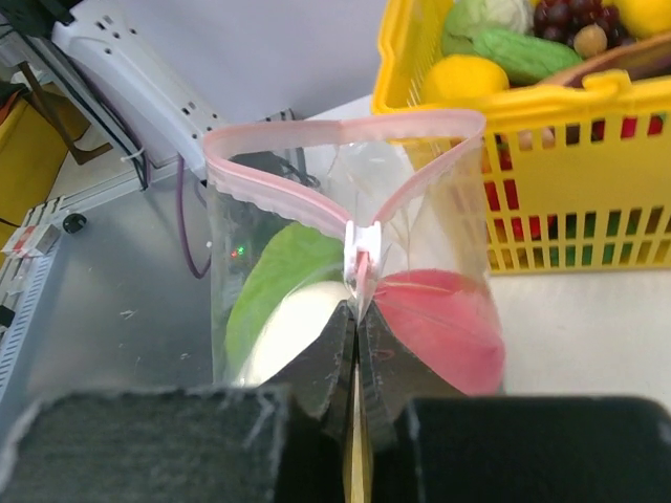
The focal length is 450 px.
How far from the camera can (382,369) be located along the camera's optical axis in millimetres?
87

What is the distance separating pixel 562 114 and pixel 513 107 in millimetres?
30

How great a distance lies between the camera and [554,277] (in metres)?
0.447

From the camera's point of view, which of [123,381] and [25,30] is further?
[123,381]

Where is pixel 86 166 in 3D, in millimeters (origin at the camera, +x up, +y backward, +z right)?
(514, -2804, -1494)

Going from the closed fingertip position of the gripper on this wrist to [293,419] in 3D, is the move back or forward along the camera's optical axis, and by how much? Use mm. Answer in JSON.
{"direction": "back", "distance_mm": 112}

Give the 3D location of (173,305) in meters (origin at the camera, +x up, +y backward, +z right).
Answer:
(-0.074, -0.631, -0.221)

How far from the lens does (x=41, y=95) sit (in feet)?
9.147

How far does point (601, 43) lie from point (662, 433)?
0.475 meters

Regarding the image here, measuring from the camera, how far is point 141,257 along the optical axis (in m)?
0.727

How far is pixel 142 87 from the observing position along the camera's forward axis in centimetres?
48.8

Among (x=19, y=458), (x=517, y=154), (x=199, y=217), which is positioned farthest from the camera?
(x=199, y=217)

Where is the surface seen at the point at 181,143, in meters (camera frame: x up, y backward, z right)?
(0.121, -0.517, -0.171)

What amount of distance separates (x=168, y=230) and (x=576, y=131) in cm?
63.0

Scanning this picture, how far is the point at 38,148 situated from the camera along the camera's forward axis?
280.2 cm

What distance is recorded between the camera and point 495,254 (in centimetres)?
43.4

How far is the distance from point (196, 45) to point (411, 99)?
0.517m

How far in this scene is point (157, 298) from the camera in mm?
653

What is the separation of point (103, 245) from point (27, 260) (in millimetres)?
167

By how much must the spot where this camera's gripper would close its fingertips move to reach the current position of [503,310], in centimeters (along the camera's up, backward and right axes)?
(-4.1, -29.7, 16.3)

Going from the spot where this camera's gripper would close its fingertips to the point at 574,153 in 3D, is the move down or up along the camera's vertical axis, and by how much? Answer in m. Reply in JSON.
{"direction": "up", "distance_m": 0.087}

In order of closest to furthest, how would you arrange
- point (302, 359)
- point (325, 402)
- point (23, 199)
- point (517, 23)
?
point (325, 402)
point (302, 359)
point (517, 23)
point (23, 199)

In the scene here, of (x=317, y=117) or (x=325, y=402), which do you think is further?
(x=317, y=117)

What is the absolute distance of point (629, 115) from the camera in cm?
25.8

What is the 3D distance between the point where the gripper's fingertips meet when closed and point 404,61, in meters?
0.281

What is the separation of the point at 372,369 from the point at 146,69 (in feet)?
1.643

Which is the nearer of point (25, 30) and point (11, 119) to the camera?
point (25, 30)
